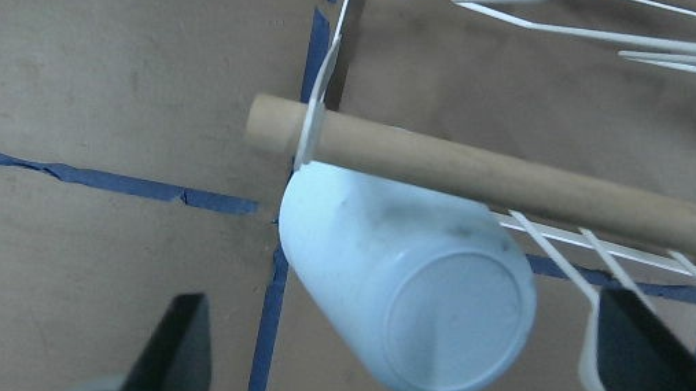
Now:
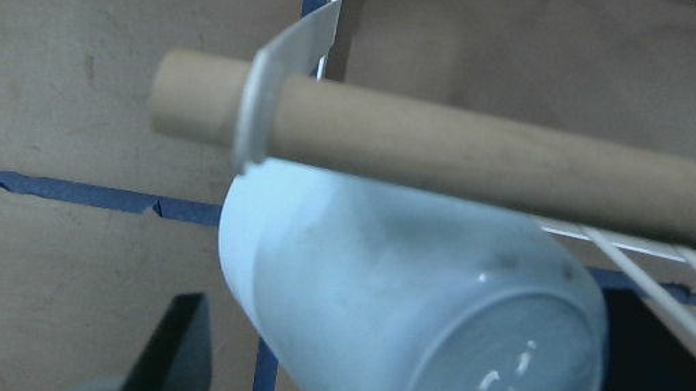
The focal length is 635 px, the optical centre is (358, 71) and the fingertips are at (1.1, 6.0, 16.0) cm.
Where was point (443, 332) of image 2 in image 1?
[415, 269]
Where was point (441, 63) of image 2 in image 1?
[419, 88]
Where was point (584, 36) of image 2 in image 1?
[531, 71]
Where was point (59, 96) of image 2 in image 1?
[107, 104]
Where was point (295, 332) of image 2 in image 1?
[325, 268]
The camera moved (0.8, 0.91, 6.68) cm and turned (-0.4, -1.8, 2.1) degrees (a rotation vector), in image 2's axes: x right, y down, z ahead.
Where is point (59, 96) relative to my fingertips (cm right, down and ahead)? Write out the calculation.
Match in image 1: (107, 104)
Lens distortion: small
Corrected for the turn = (107, 104) rotated by (0.4, 1.8, -2.1) degrees = (131, 108)
Disparity in x = 131 - 59 = 72 px
Pixels from centre = 131 - 358 = -227 px
Depth = (focal length · move right - pixels from centre · move ahead) / disparity = (635 · 0.8 - (-227) · 6.68) / 72 = (508 - (-1516.36)) / 72 = 2024.36 / 72 = 28.1 cm
Right of the camera = (x - centre x) · depth / focal length = (59 - 358) · 28.1 / 635 = -13.2 cm
Down from the camera = (y - centre y) · depth / focal length = (96 - 71) · 28.1 / 635 = 1.1 cm
From the fingertips = (right, down, depth) - fingertips = (-13.2, 1.1, 28.1) - (1.1, 6.0, 16.0) = (-14.3, -4.9, 12.1) cm
Would closing now pinch that exact spot? no
